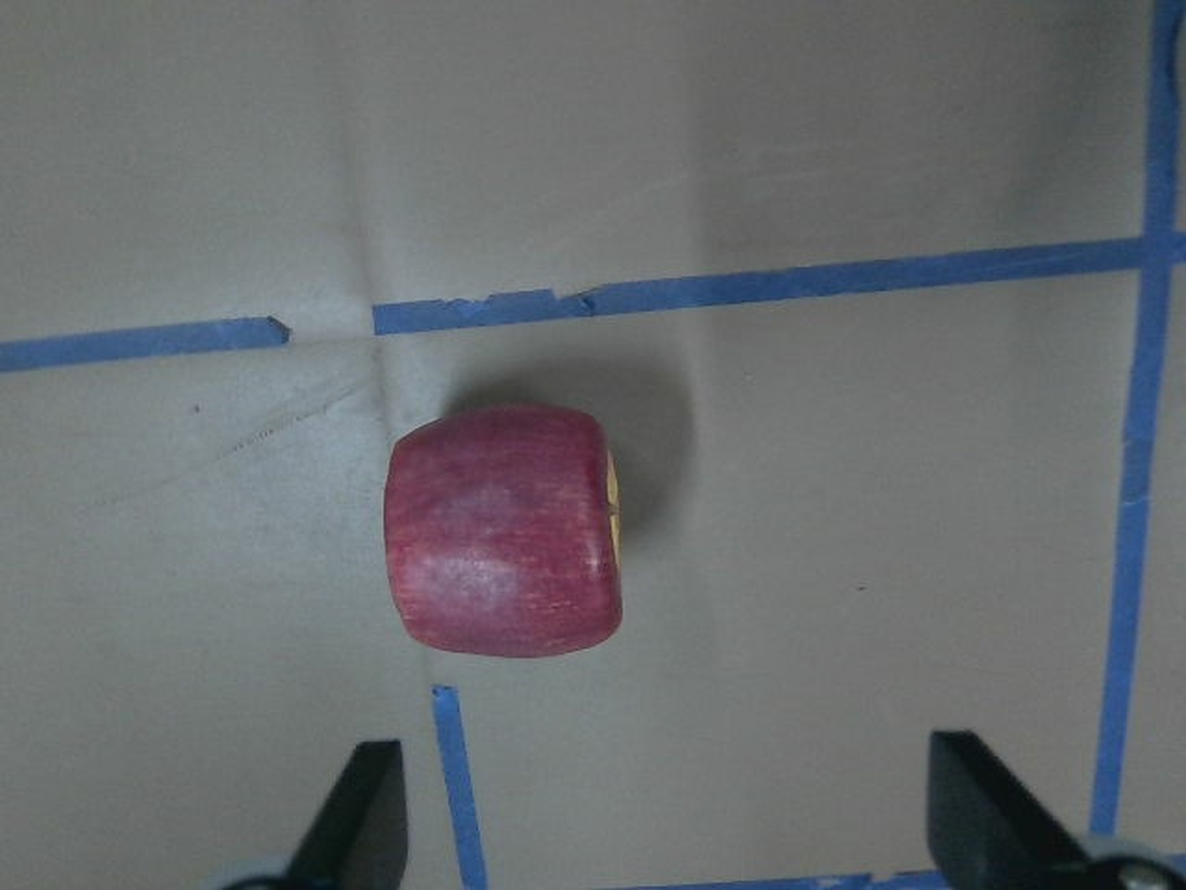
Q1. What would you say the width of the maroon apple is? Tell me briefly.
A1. 62 millimeters wide.

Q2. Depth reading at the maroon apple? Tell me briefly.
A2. About 231 millimeters.

